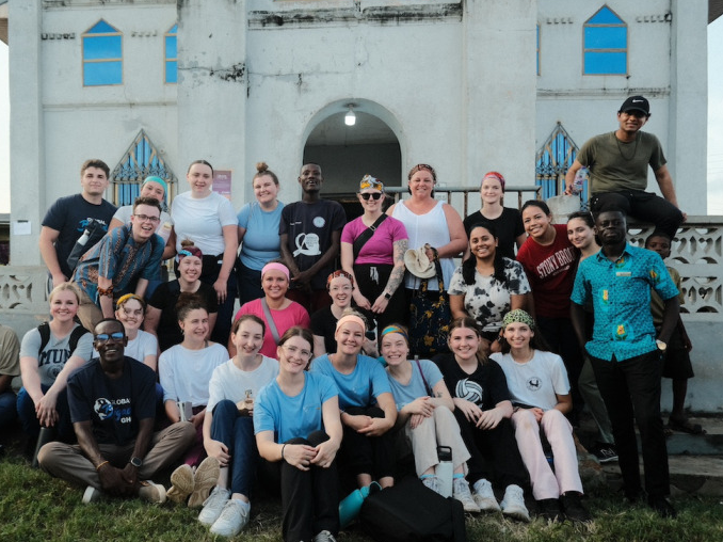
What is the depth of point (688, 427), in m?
5.34
